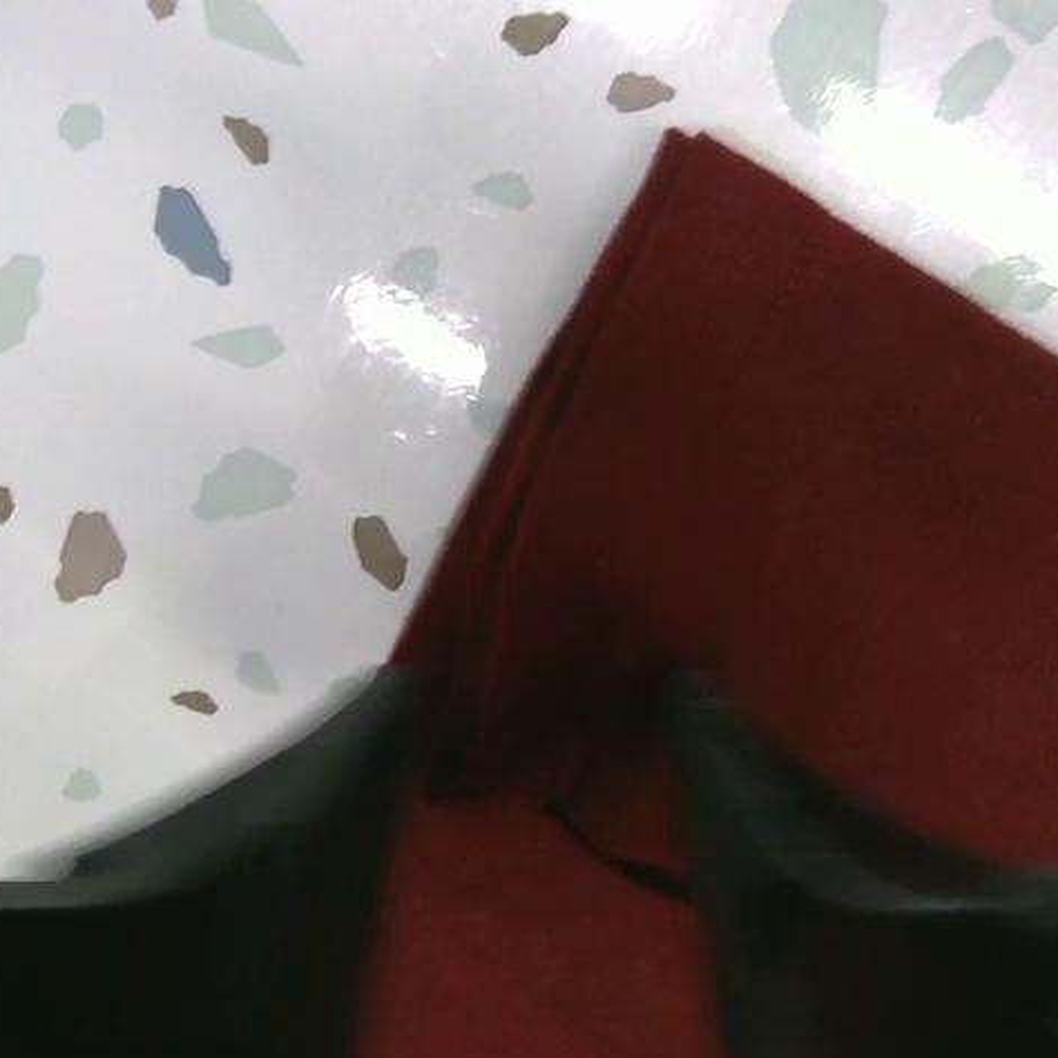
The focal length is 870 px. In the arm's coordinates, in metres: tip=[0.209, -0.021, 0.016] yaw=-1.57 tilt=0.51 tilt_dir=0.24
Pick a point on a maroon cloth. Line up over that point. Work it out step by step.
Maroon cloth: pixel (789, 474)
Spot straight below the gripper: (540, 684)
Gap right in the image ~ 0.039 m
Gap up in the image ~ 0.038 m
Image right, in the arm's axes = (cos(yaw), sin(yaw)) = (cos(-1.57), sin(-1.57)) = (0.001, -1.000)
Image up, in the arm's axes = (-sin(yaw), cos(yaw)) = (1.000, 0.001)
Move = gap right * image right + gap up * image up = 0.039 * (0.001, -1.000) + 0.038 * (1.000, 0.001) = (0.038, -0.039) m
New position = tip + move = (0.209, -0.021) + (0.038, -0.039) = (0.247, -0.060) m
Length of the move = sqrt(0.038**2 + (-0.039)**2) = 0.054 m
Lined up already (within 0.02 m)? 0.054 >= 0.02, so no
